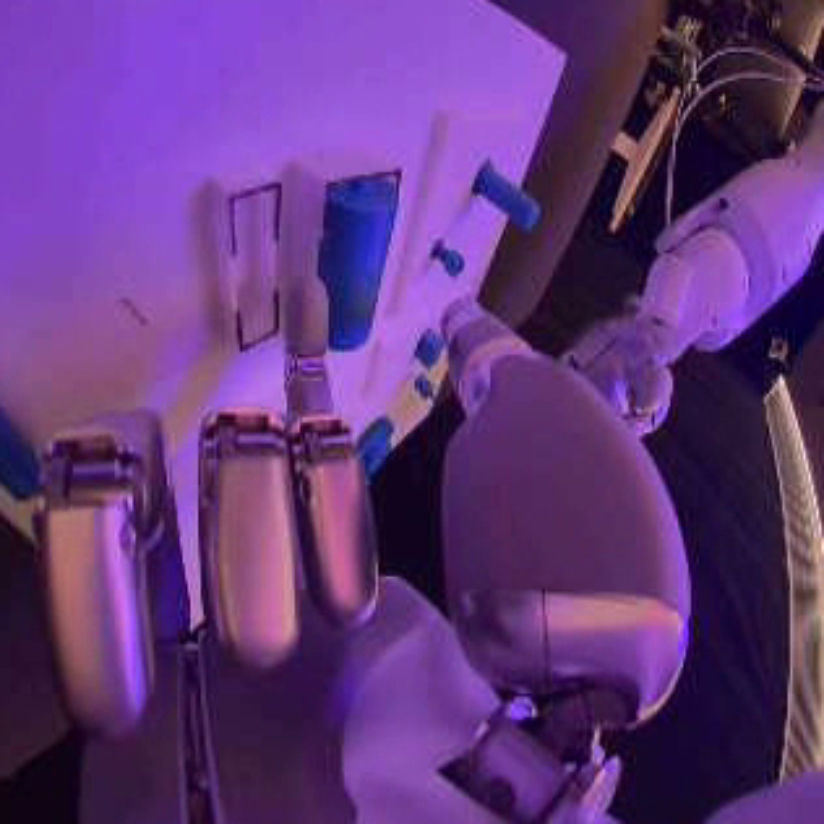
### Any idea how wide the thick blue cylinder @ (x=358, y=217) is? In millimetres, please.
26

